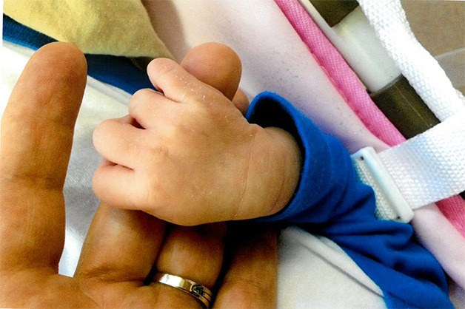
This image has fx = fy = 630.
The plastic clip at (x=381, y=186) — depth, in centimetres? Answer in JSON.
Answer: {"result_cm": 21.1}
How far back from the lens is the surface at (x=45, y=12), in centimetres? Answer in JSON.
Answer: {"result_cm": 19.8}
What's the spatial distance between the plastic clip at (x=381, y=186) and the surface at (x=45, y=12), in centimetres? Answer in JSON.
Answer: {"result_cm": 12.2}
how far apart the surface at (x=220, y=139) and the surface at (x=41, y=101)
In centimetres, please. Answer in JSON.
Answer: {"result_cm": 4.9}
